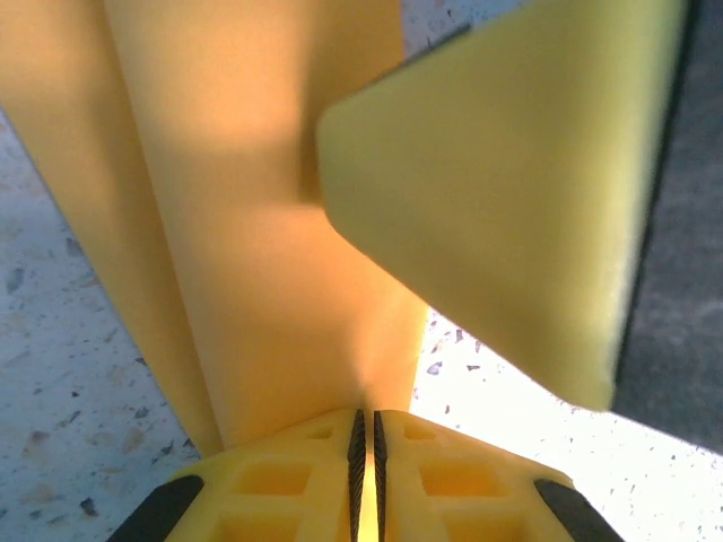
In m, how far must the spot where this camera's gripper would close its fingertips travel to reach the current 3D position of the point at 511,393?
0.046

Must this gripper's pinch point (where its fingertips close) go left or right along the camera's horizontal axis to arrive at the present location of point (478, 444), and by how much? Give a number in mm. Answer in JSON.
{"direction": "right", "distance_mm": 18}

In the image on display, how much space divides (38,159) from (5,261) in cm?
1.6

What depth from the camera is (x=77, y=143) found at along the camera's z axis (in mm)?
64

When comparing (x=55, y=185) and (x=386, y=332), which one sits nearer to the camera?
(x=55, y=185)

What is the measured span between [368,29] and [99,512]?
0.315 ft

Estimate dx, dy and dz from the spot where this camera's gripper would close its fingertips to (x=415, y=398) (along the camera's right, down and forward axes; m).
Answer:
(0.011, -0.004, 0.009)

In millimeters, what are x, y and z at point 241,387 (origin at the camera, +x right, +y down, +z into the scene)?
(-21, 21, 78)

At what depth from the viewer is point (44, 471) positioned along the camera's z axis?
0.069m

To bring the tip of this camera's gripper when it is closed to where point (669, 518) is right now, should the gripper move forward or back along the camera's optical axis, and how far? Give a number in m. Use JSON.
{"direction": "forward", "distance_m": 0.077}

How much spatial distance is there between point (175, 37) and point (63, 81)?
1.8 cm

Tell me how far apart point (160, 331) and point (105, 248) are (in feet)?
0.052

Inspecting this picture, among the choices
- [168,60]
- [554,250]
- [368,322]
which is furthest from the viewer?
[368,322]

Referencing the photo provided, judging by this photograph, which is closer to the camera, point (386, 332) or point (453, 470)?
point (453, 470)

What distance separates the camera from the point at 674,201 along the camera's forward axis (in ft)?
0.099

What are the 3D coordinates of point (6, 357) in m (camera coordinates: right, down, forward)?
(-0.053, 0.013, 0.065)

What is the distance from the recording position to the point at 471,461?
6.9 centimetres

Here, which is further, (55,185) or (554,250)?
(55,185)

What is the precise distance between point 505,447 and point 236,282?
3.51 inches

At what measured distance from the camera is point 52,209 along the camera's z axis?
0.065 metres

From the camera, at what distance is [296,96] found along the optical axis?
0.229ft

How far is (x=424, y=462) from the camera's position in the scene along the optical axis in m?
0.069

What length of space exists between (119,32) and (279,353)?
0.056 m

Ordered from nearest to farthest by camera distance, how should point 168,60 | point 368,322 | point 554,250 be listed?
point 554,250 < point 168,60 < point 368,322

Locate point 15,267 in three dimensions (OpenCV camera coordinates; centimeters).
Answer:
(-5.1, 0.0, 6.4)

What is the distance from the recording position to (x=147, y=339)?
0.236 feet

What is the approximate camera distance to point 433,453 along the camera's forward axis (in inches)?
2.79
